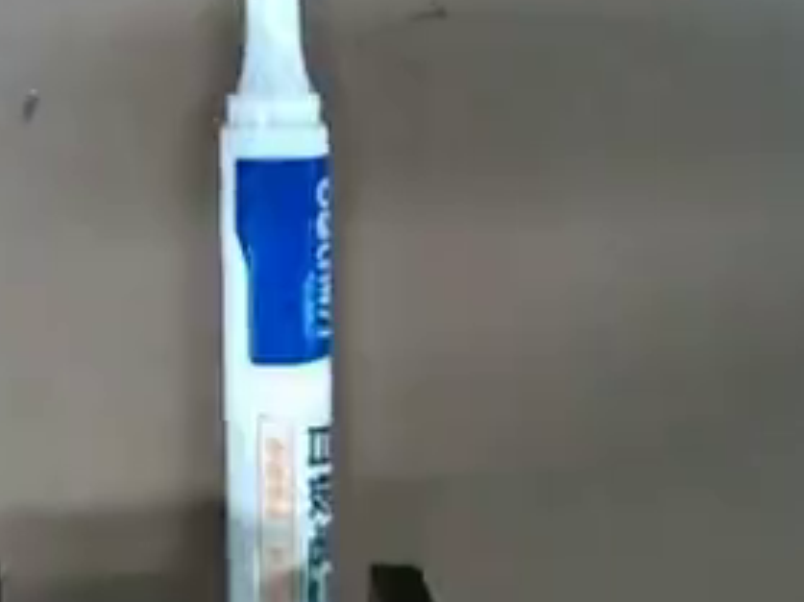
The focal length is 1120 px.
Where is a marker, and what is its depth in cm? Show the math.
Position in the image: (278, 148)
Edge pixels: (227, 405), (331, 403)
Size in the image = sqrt((331 - 227)^2 + (405 - 403)^2) = 104 px
Actual size ≈ 1.4 cm
Distance from the camera = focal length * actual size / size in the image = 1120 * 1.4 / 104 = 15.1 cm
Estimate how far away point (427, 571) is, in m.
0.170
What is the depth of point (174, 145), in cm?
16.1
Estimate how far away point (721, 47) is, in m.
0.158
